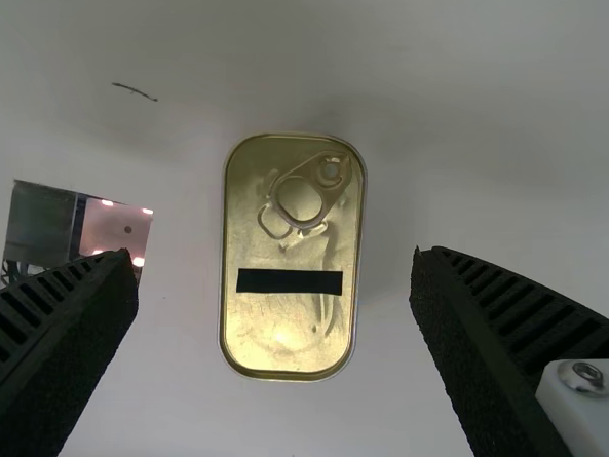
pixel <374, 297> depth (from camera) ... 21.5 cm
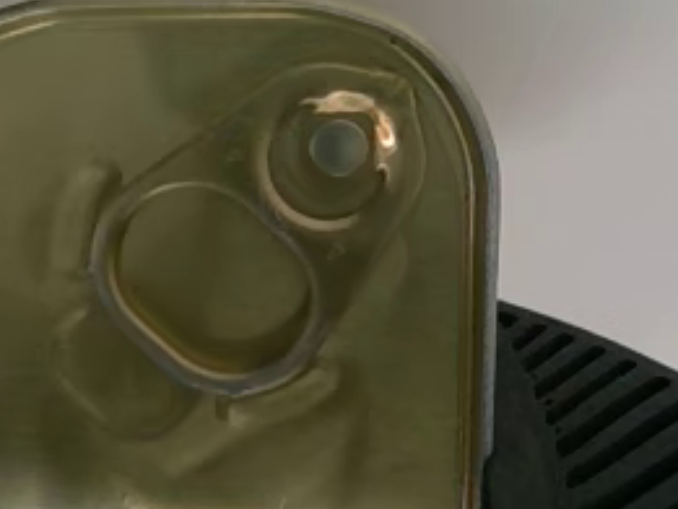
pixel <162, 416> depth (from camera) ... 8.9 cm
